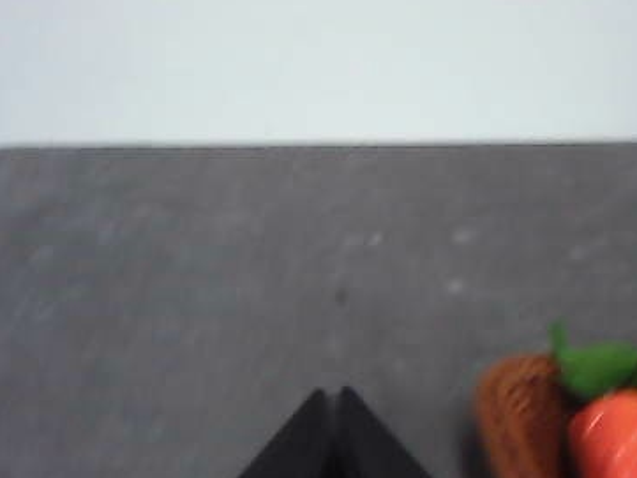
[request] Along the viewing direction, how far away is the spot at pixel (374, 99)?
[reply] Approximately 76.9 cm
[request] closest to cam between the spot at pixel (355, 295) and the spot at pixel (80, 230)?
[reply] The spot at pixel (355, 295)
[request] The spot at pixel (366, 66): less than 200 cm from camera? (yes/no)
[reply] Yes
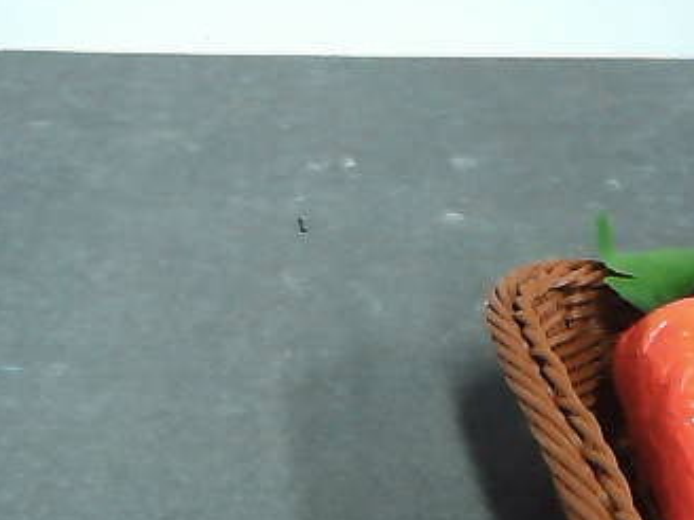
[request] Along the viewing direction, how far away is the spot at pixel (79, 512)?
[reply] Approximately 29.8 cm
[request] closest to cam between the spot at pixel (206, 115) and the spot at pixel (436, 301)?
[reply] The spot at pixel (436, 301)
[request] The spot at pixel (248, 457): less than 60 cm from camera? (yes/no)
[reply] Yes
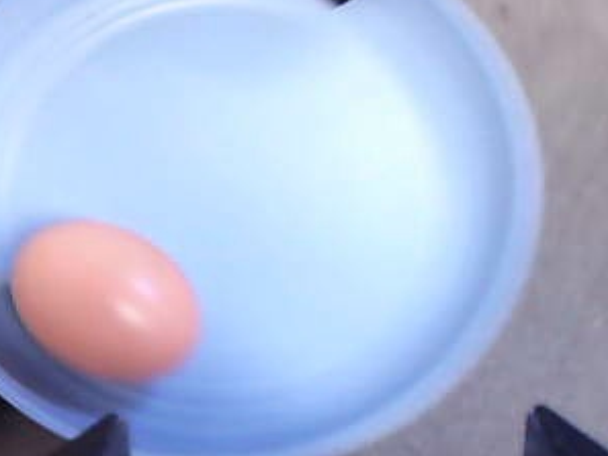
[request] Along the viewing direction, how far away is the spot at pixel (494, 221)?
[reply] Approximately 31.6 cm
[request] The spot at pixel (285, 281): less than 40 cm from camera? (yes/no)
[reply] Yes
